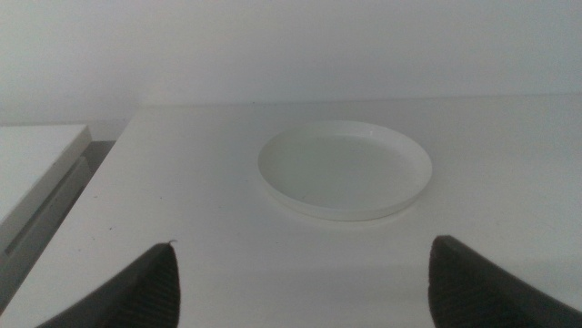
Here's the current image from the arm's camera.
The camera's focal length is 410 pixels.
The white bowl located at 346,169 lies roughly 34.3 cm from the fingertips.
